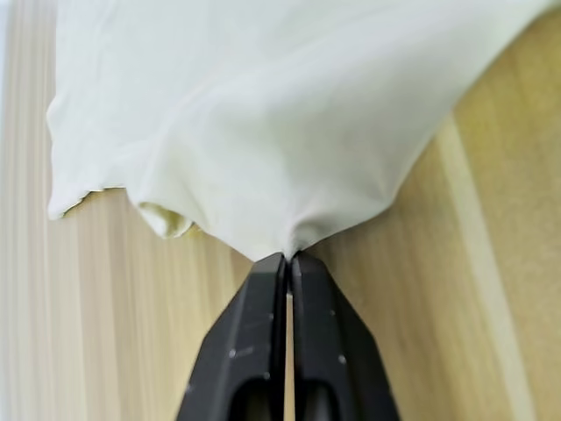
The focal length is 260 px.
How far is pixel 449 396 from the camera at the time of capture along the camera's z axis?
0.083 meters

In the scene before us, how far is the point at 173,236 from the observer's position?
0.483 ft

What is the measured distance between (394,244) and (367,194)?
0.022 metres

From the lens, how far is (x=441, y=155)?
0.274 ft

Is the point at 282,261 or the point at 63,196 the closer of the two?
the point at 282,261

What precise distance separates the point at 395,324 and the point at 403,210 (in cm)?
3.9

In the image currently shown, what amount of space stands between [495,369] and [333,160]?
79mm

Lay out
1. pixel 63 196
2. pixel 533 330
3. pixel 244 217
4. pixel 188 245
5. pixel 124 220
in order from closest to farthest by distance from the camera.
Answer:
pixel 533 330
pixel 244 217
pixel 188 245
pixel 124 220
pixel 63 196

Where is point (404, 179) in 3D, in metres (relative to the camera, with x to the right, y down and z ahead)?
(0.037, -0.015, 0.082)

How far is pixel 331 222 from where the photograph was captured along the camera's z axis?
8.9 cm

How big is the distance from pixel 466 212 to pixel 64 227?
348 mm

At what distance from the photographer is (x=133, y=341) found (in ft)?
0.629

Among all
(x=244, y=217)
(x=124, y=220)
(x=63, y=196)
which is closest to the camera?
(x=244, y=217)

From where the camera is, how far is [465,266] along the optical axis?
81 millimetres

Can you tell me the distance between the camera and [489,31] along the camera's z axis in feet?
0.228

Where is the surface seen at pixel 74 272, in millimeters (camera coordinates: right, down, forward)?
(-206, 42, 260)

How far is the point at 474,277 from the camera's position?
0.080 metres

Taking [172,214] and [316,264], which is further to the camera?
[172,214]

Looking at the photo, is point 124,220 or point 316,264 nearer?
point 316,264

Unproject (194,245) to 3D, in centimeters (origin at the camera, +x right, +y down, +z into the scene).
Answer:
(-4.9, 0.9, 14.3)

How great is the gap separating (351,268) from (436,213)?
3.4 centimetres

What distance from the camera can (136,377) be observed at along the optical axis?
18.7 centimetres
